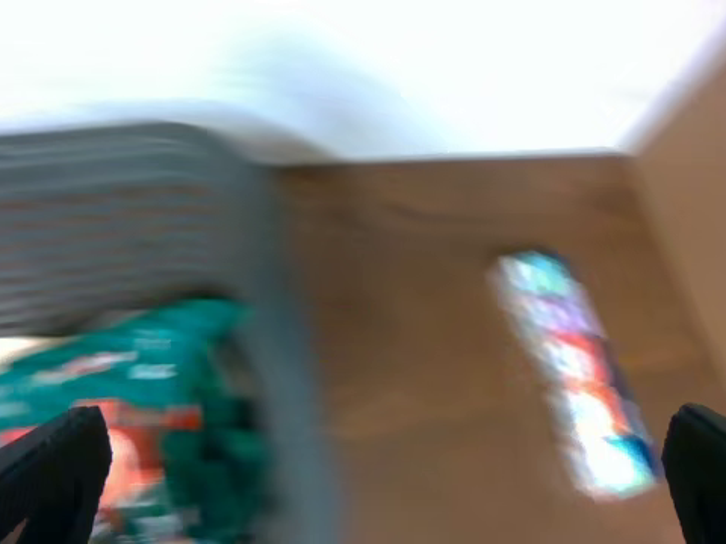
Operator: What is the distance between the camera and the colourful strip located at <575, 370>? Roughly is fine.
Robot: Roughly 51 centimeters from the viewpoint.
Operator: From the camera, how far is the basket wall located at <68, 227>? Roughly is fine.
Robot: It's about 36 centimeters away.
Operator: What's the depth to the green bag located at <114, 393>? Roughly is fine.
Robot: Looks like 35 centimeters.
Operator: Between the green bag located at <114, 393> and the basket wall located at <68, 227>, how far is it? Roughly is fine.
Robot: About 12 centimeters, straight-line.
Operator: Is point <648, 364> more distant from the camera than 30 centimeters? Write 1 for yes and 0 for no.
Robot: 1
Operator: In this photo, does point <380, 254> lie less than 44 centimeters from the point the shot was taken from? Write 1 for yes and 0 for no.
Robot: 0
